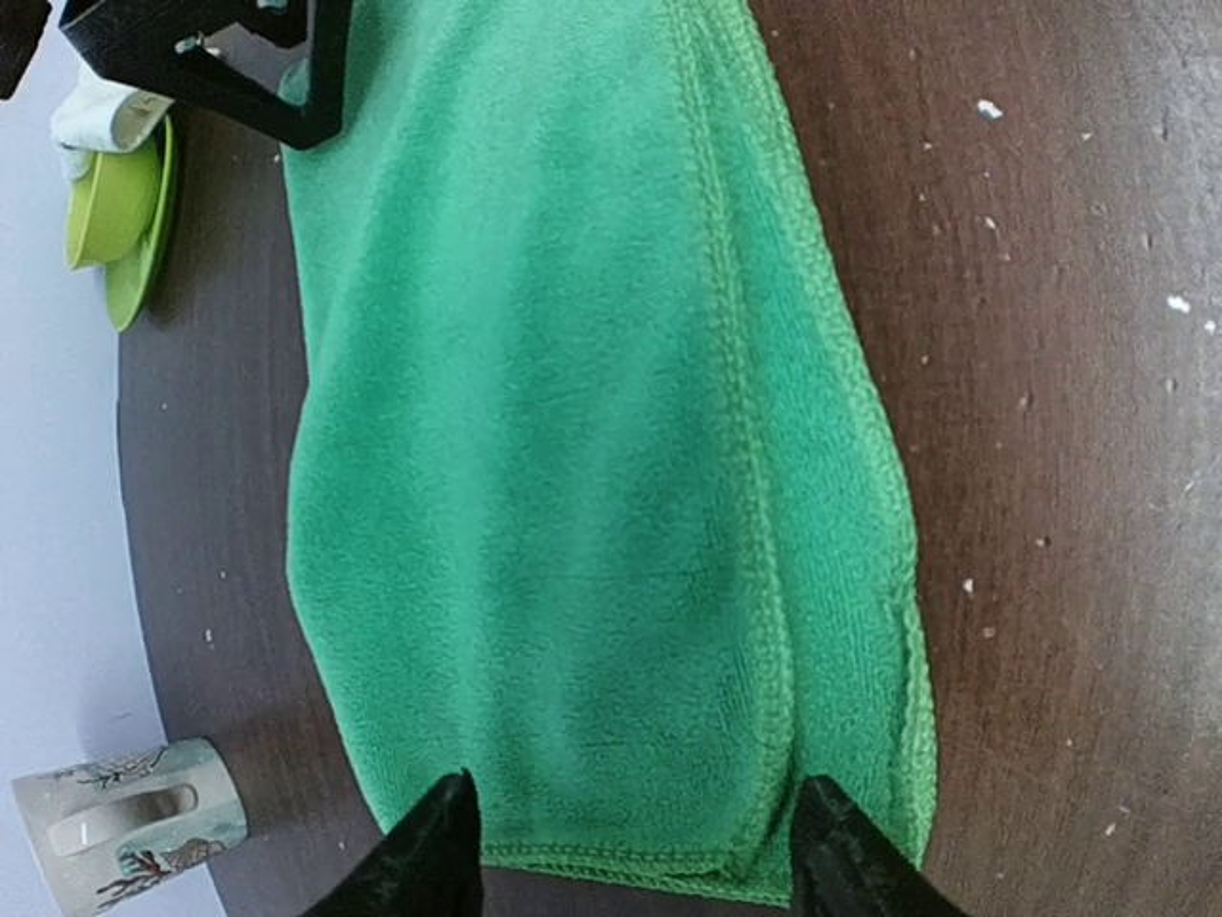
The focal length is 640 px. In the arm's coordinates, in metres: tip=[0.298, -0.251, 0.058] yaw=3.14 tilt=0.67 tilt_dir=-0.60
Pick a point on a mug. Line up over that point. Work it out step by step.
Mug: at (117, 826)
Going straight down, the gripper lands at: (717, 741)
Offset right in the image ≈ -0.307 m
Offset up in the image ≈ -0.146 m
Image right, in the arm's axes = (cos(yaw), sin(yaw)) = (cos(3.14), sin(3.14)) = (-1.000, 0.002)
Image up, in the arm's axes = (-sin(yaw), cos(yaw)) = (-0.002, -1.000)
Move = offset right · image right + offset up · image up = -0.307 · (-1.000, 0.002) + (-0.146) · (-0.002, -1.000) = (0.307, 0.145) m
Goal = tip + move = (0.298, -0.251) + (0.307, 0.145) = (0.605, -0.106) m
Length of the move = √(0.307² + 0.145²) = 0.340 m
Lined up to begin with (within 0.02 m)? 0.340 ≥ 0.02, so no
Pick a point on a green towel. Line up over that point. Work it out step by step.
Green towel: at (604, 543)
Going straight down, the gripper lands at: (717, 741)
Offset right in the image ≈ -0.026 m
Offset up in the image ≈ 0.038 m
Image right, in the arm's axes = (cos(yaw), sin(yaw)) = (cos(3.14), sin(3.14)) = (-1.000, 0.002)
Image up, in the arm's axes = (-sin(yaw), cos(yaw)) = (-0.002, -1.000)
Move = offset right · image right + offset up · image up = -0.026 · (-1.000, 0.002) + 0.038 · (-0.002, -1.000) = (0.026, -0.038) m
Goal = tip + move = (0.298, -0.251) + (0.026, -0.038) = (0.324, -0.289) m
Length of the move = √(0.026² + (-0.038)²) = 0.046 m
Lined up to begin with (within 0.02 m)? 0.046 ≥ 0.02, so no
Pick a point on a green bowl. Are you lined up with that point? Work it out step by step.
Green bowl: at (111, 209)
Going straight down, the gripper lands at: (717, 741)
Offset right in the image ≈ -0.368 m
Offset up in the image ≈ 0.200 m
Image right, in the arm's axes = (cos(yaw), sin(yaw)) = (cos(3.14), sin(3.14)) = (-1.000, 0.002)
Image up, in the arm's axes = (-sin(yaw), cos(yaw)) = (-0.002, -1.000)
Move = offset right · image right + offset up · image up = -0.368 · (-1.000, 0.002) + 0.200 · (-0.002, -1.000) = (0.368, -0.201) m
Goal = tip + move = (0.298, -0.251) + (0.368, -0.201) = (0.666, -0.452) m
Length of the move = √(0.368² + (-0.201)²) = 0.419 m
Lined up (within 0.02 m)? 0.419 ≥ 0.02, so no
